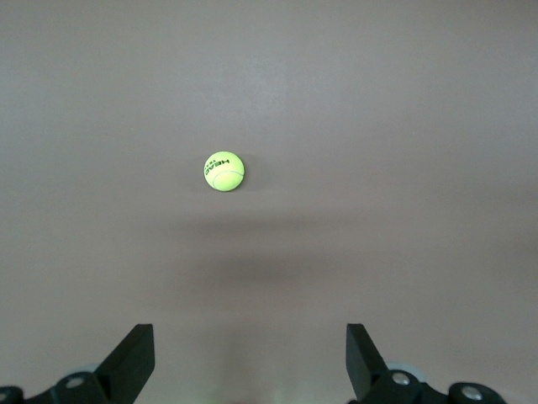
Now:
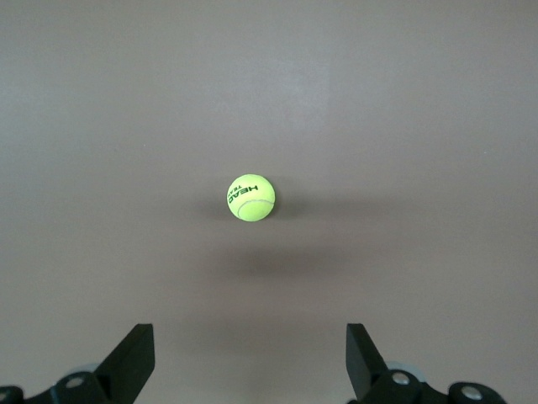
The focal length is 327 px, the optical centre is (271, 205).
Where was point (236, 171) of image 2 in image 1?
[211, 150]
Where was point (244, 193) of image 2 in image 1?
[218, 165]
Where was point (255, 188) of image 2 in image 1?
[227, 161]
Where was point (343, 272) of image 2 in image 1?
[303, 234]
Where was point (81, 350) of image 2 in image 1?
[75, 312]
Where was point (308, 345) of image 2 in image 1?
[276, 299]
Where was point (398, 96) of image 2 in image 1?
[342, 87]
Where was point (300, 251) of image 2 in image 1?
[266, 217]
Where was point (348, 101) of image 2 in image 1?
[302, 91]
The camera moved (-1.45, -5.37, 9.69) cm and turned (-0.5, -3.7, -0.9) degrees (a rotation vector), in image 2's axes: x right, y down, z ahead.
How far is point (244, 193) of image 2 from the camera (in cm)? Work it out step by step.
Match in image 1: (218, 165)
Lens distortion: small
Corrected for the turn = (218, 165) rotated by (0.5, 3.7, 0.9) degrees = (240, 162)
Shift in y = 162 - 193 = -31 px
Pixels from centre = 162 - 205 = -43 px
Depth = (focal length * move down - pixels from centre * move ahead) / shift = (327 * (-5.37) - (-43) * 9.69) / (-31) = (-1755.99 - (-416.67)) / (-31) = -1339.32 / (-31) = 43.2 cm
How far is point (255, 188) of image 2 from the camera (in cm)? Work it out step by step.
Match in image 1: (227, 161)
Lens distortion: small
Corrected for the turn = (227, 161) rotated by (0.5, 3.7, 0.9) degrees = (249, 158)
Shift in y = 158 - 188 = -30 px
Pixels from centre = 158 - 205 = -47 px
Depth = (focal length * move down - pixels from centre * move ahead) / shift = (327 * (-5.37) - (-47) * 9.69) / (-30) = (-1755.99 - (-455.43)) / (-30) = -1300.56 / (-30) = 43.4 cm
